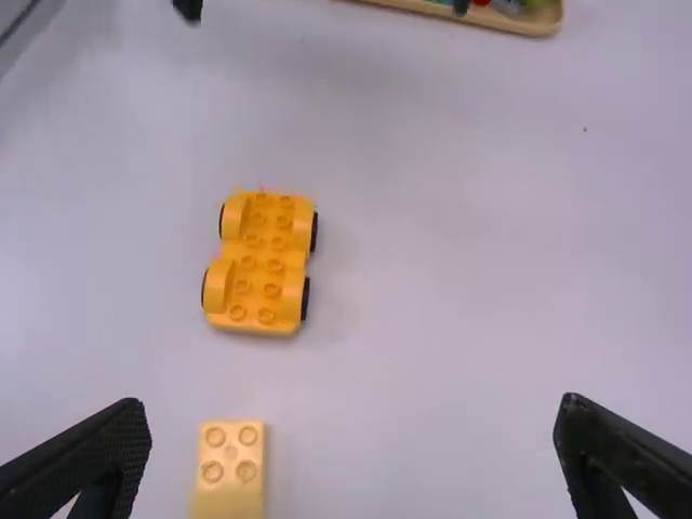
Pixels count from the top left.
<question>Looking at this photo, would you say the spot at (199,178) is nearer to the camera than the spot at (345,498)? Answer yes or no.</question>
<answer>No</answer>
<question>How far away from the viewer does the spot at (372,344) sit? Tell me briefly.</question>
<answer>I'd say 26.4 centimetres.</answer>
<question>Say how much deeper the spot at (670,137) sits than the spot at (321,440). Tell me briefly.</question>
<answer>My estimate is 14.7 centimetres.</answer>
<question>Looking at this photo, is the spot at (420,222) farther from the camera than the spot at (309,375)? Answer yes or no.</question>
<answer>Yes</answer>
